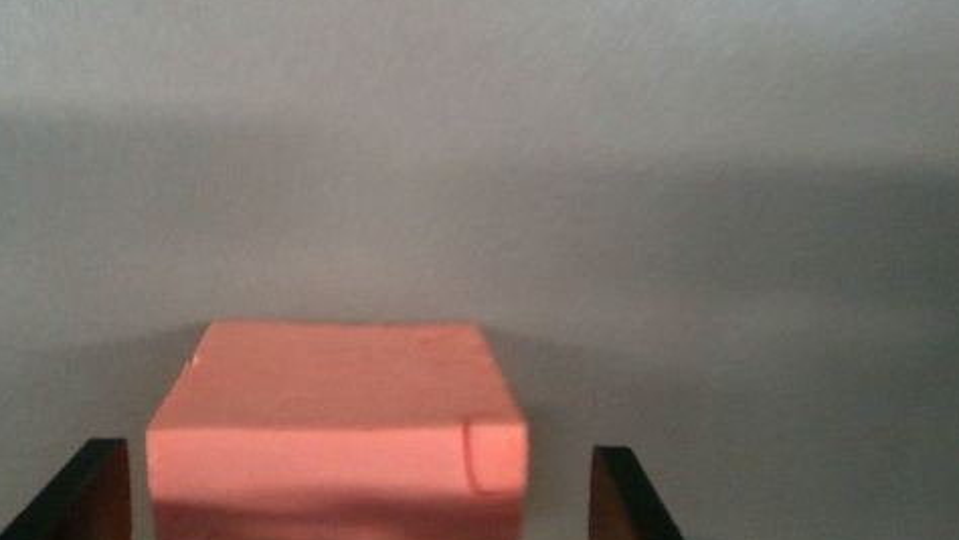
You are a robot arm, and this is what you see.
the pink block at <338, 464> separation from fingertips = 4.0 cm.
